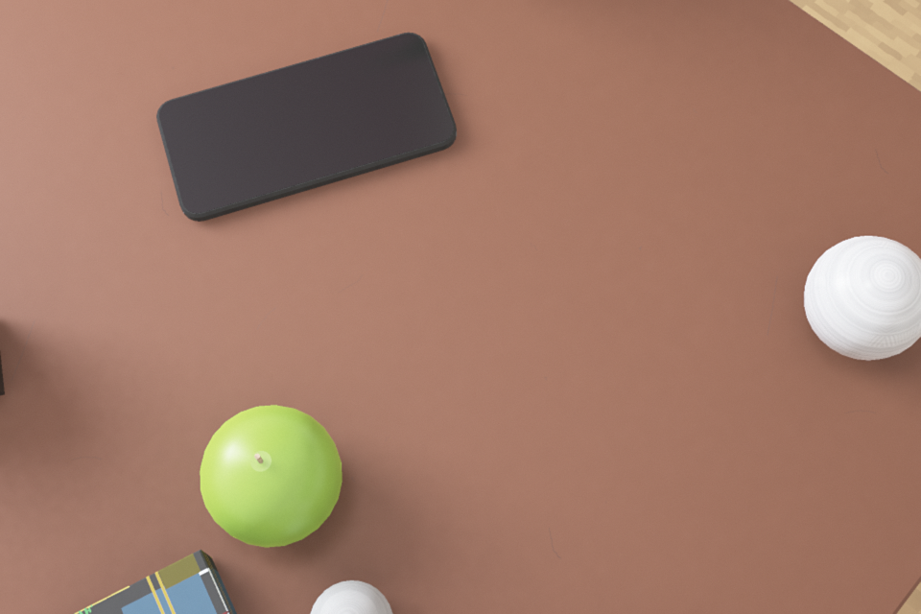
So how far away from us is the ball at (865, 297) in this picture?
About 0.587 meters from the camera.
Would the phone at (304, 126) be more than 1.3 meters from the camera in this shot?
No
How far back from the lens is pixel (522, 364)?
Pixel (522, 364) sits about 0.640 meters away.
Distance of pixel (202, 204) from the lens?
I'd say 0.665 meters.
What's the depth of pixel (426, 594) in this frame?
It's about 0.600 meters away.
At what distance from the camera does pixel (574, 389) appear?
It's roughly 0.635 meters from the lens.
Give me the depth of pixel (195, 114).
Close to 0.684 meters.
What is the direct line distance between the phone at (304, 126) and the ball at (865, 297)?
Around 0.313 meters.
